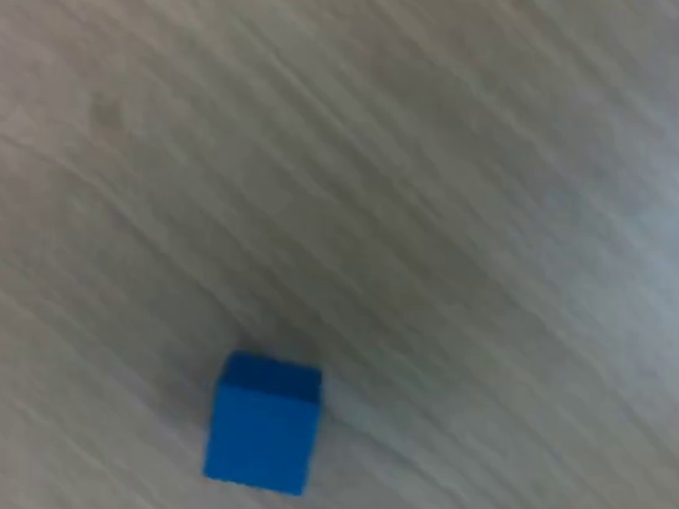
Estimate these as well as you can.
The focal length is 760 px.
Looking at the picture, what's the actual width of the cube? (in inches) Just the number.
1.0
